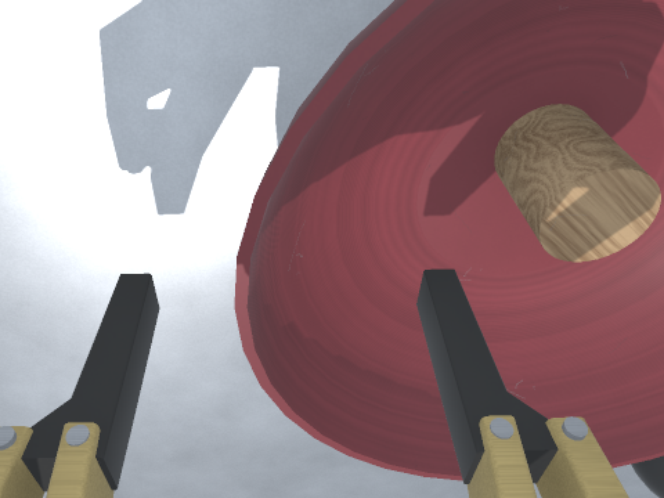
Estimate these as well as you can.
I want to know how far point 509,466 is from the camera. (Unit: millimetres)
105 millimetres
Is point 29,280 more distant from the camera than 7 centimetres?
yes
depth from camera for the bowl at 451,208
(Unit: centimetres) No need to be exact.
17 centimetres
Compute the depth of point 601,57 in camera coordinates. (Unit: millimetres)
145 millimetres
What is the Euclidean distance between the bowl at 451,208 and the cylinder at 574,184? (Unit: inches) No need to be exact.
2 inches
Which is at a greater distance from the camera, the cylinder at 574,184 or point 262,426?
point 262,426
